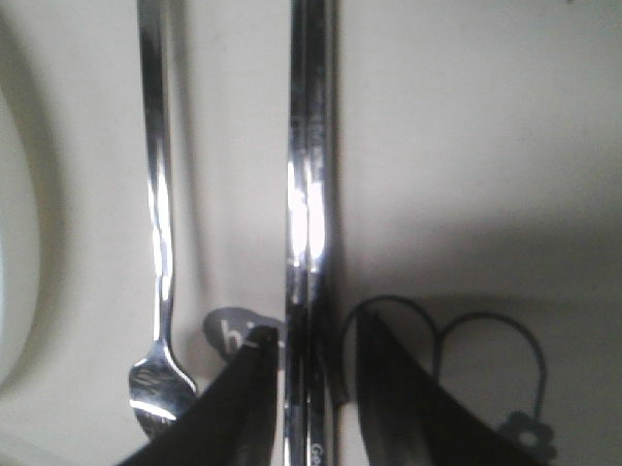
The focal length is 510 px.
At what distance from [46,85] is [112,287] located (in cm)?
6.4

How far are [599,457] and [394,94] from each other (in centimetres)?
8.9

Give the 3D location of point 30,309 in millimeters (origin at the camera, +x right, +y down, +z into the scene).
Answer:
(-93, 25, 170)

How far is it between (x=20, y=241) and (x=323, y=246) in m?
0.10

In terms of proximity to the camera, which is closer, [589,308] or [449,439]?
[449,439]

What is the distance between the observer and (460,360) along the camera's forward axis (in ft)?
0.39

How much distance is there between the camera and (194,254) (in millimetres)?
144

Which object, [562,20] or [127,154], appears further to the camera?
[127,154]

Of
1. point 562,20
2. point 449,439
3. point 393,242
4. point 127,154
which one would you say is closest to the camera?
point 449,439

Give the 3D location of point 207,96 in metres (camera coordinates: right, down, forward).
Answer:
(-0.027, -0.035, 0.131)

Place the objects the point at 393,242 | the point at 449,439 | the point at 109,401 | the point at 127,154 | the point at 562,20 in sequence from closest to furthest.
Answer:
the point at 449,439, the point at 562,20, the point at 393,242, the point at 127,154, the point at 109,401

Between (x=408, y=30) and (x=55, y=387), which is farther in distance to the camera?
(x=55, y=387)

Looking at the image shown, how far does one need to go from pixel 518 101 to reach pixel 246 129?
0.06 metres

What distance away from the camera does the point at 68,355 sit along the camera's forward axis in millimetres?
175

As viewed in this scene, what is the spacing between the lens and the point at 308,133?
120mm

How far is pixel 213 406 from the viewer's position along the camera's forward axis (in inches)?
3.16

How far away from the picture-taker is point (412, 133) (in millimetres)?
111

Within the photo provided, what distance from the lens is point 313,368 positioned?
0.13m

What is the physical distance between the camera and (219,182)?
0.14 metres

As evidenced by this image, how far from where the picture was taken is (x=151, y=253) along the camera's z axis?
0.494ft

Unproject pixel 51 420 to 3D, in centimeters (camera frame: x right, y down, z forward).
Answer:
(-9.4, 6.8, 18.7)

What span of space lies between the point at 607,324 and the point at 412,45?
0.228 ft

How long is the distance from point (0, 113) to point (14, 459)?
0.14m
